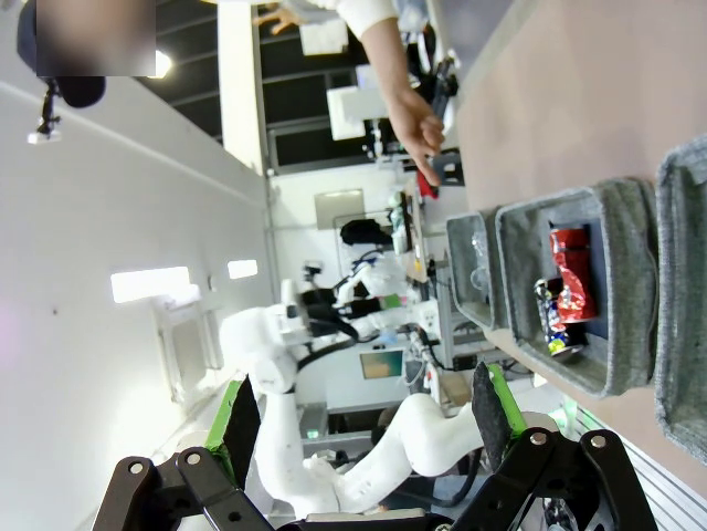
* **point (520, 122) depth (m):** 0.6
* **range to point (335, 225) (m):** 5.9
* **less depth (point (132, 492) vs point (630, 100)):** point (132, 492)
* **point (10, 201) z-depth (m):** 1.3
* **real distance point (520, 122) to point (335, 225) (m):** 5.3
* **point (338, 33) observed depth (m):** 5.3
* **point (112, 458) camera distance (m):** 1.7
* **point (338, 33)–point (10, 201) distance (m):** 5.3
